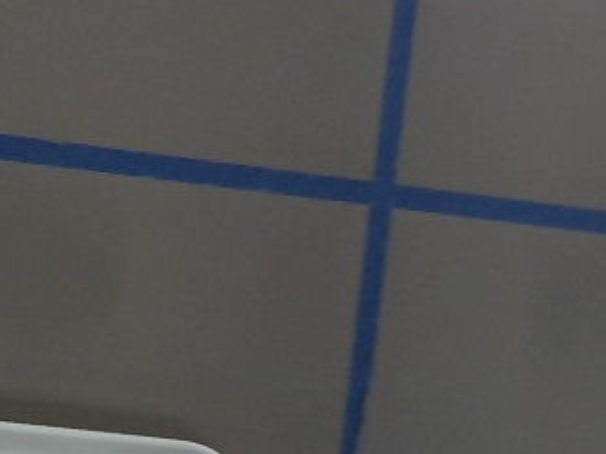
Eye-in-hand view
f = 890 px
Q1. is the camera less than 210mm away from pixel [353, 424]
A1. nope

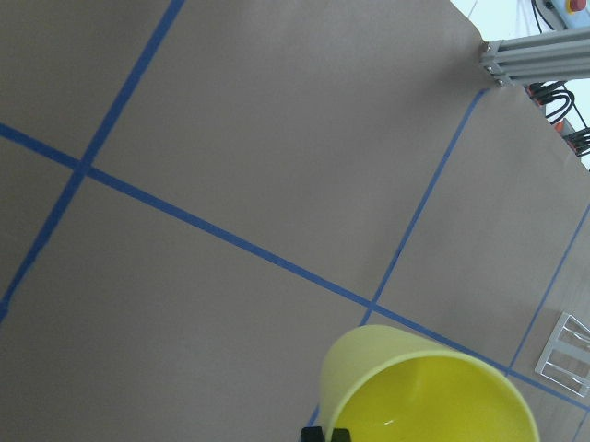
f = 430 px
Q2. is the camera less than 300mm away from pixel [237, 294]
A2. nope

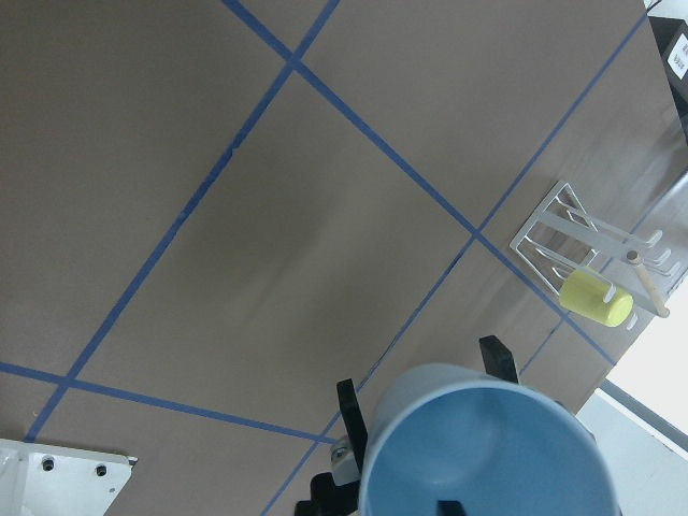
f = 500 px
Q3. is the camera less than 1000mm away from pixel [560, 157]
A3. yep

